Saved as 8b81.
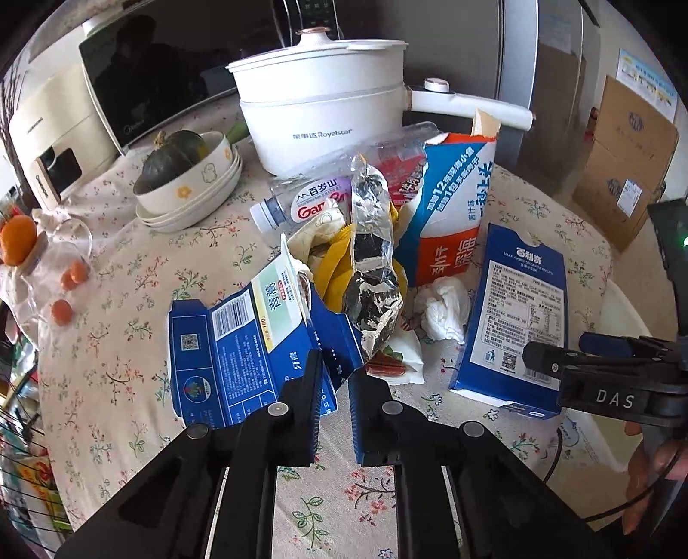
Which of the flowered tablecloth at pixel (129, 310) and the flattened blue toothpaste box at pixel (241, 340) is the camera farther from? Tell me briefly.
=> Probably the flowered tablecloth.
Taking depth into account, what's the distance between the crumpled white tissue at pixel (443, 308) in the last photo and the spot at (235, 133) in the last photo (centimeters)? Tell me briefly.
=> About 36.5 cm.
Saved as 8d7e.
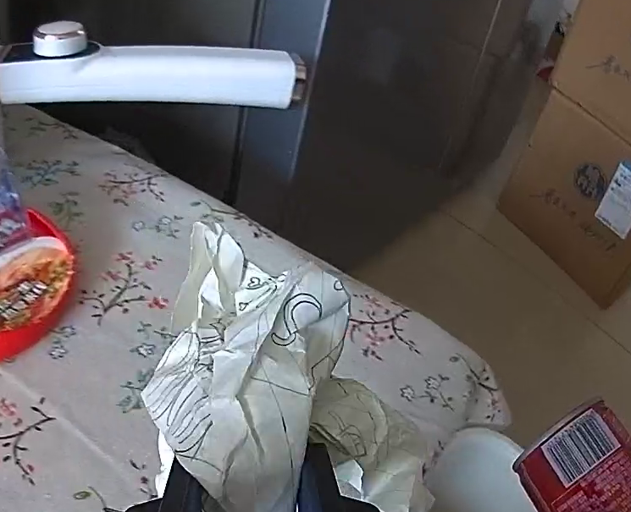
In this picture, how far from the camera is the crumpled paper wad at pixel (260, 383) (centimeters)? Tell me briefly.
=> Close to 11.2 cm.
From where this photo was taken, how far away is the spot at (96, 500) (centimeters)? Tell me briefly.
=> Maybe 19.4 cm.
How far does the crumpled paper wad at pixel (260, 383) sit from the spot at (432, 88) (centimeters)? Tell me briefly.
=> Best guess: 61.1 cm.
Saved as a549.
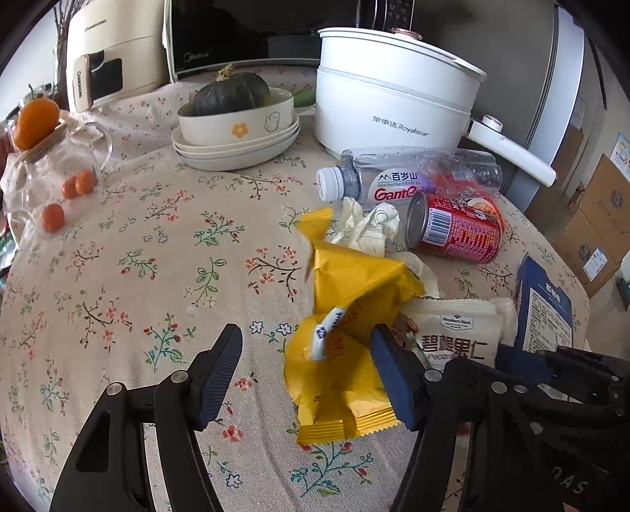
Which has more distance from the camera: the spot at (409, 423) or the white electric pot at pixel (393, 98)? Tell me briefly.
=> It would be the white electric pot at pixel (393, 98).
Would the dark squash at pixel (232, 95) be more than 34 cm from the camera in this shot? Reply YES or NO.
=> NO.
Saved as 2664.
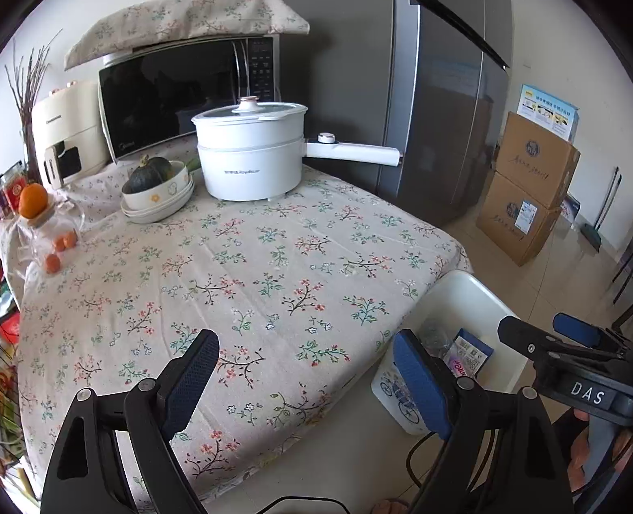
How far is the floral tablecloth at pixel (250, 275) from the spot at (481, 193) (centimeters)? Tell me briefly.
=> Estimated: 135.3 cm.
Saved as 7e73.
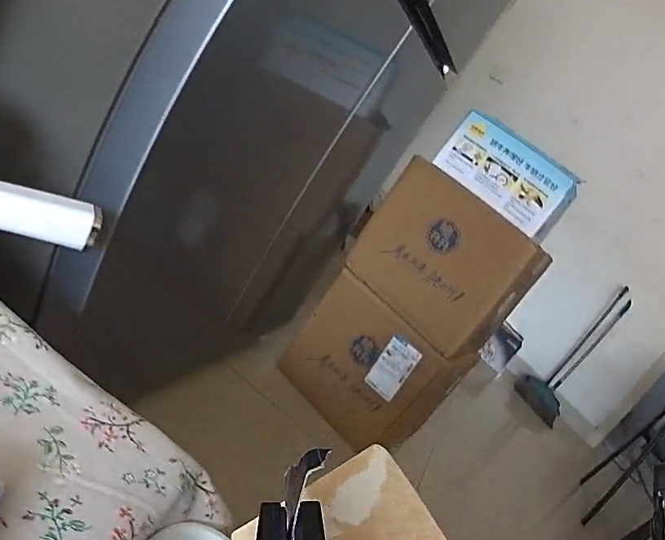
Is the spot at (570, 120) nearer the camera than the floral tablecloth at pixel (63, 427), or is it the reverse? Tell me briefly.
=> Closer: the floral tablecloth at pixel (63, 427)
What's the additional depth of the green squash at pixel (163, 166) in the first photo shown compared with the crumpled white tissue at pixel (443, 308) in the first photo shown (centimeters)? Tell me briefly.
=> Depth difference is 7.1 cm.
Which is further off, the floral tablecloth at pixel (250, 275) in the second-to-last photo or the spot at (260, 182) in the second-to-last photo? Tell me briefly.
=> Looks like the spot at (260, 182) in the second-to-last photo.
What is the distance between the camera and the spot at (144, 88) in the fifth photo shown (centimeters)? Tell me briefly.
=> The spot at (144, 88) in the fifth photo shown sits about 44.9 cm away.
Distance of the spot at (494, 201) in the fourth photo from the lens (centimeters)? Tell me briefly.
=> I'd say 93.7 cm.
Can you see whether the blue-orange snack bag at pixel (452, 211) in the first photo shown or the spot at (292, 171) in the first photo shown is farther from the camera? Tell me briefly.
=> My answer is the spot at (292, 171) in the first photo shown.
